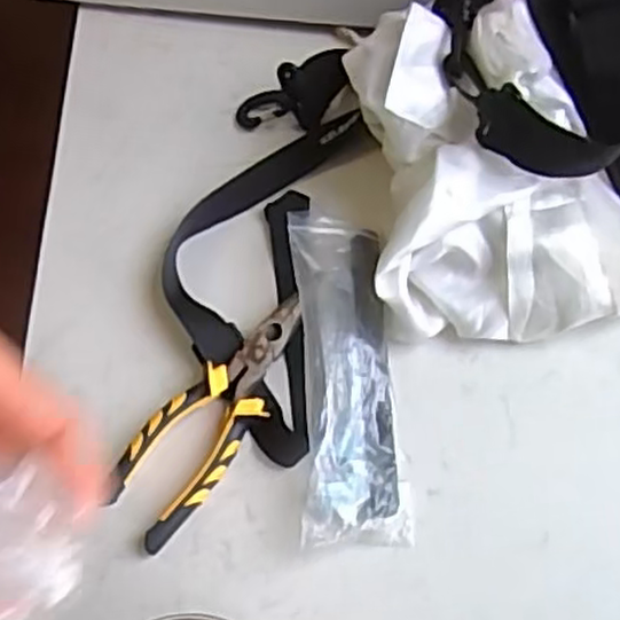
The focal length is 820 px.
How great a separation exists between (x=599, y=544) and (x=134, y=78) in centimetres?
48.3

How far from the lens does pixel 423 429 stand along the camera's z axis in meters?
0.52

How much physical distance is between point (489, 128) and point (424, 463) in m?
0.21

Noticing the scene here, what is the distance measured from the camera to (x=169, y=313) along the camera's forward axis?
1.873ft

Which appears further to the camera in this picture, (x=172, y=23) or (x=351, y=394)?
(x=172, y=23)

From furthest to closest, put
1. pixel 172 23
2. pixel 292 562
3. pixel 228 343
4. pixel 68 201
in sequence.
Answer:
pixel 172 23 > pixel 68 201 > pixel 228 343 > pixel 292 562

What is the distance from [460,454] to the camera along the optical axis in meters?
0.51

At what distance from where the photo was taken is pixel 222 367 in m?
0.53

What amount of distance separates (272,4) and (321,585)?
434 millimetres

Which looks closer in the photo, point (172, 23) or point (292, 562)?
point (292, 562)

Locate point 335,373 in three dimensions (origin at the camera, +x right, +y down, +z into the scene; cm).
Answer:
(1.6, 3.9, 50.1)

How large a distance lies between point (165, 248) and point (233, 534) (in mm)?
211

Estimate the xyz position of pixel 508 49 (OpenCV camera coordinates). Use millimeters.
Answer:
(119, -156, 491)

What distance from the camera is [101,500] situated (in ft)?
1.65

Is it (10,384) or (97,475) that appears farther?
(97,475)

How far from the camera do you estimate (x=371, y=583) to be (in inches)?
18.88

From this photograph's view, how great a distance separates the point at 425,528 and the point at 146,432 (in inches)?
7.13

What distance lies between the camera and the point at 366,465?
489mm

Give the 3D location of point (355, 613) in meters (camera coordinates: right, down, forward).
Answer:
(0.027, 0.178, 0.473)

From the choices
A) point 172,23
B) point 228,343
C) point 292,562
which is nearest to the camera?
point 292,562

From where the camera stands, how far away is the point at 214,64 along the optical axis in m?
0.66

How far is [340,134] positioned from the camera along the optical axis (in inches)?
23.85

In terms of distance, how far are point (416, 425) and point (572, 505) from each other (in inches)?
4.23
